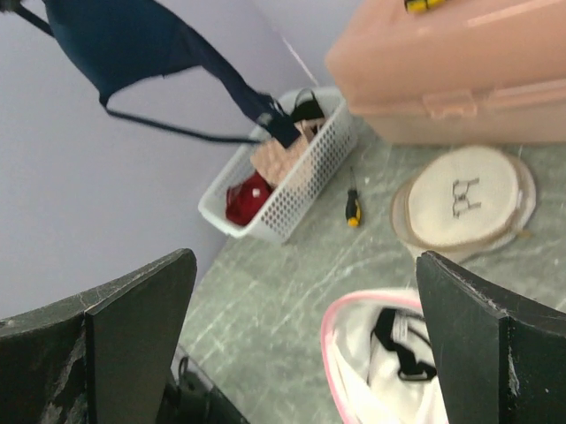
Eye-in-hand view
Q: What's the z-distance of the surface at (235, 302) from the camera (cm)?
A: 75.1 cm.
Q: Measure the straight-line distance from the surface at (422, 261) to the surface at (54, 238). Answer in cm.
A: 77.8 cm.
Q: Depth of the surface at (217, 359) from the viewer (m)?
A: 0.691 m.
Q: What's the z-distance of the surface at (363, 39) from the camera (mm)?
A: 529 mm.
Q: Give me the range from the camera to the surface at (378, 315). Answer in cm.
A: 41.6 cm.
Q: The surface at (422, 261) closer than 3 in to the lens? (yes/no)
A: No.
